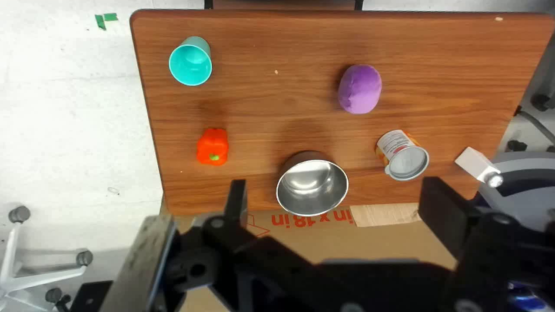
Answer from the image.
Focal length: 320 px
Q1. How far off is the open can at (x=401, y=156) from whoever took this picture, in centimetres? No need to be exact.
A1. 51 centimetres

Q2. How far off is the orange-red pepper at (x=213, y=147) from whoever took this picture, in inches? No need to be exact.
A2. 18 inches

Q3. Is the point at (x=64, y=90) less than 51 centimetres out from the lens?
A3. Nope

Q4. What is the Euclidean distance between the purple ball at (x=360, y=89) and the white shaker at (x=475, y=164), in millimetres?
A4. 307 millimetres

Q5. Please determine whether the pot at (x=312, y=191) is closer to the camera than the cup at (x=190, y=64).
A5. Nope

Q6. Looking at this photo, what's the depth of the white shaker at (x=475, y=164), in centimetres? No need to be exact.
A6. 56 centimetres

